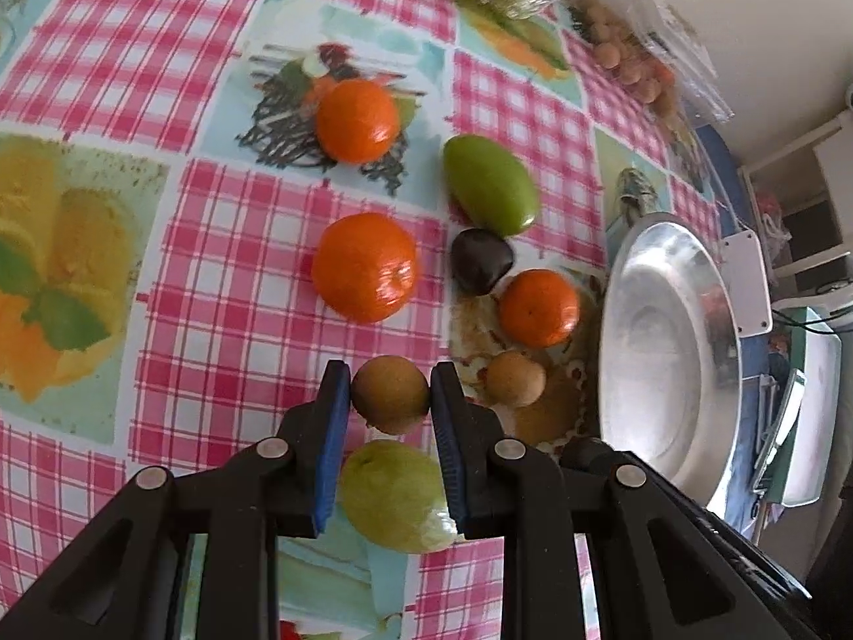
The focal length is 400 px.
**Question:** Which is smaller in the real world: the small brown fruit at 387,392 or the green fruit at 489,181?
**Answer:** The small brown fruit

**Question:** To get to the green fruit at 489,181, does the small brown fruit at 387,392 need to travel up or down in the frame?
**Answer:** Up

**Question:** The green fruit at 489,181 doesn't move, so does the small brown fruit at 387,392 have to travel farther from the camera or closer to the camera to get to it?
**Answer:** Farther

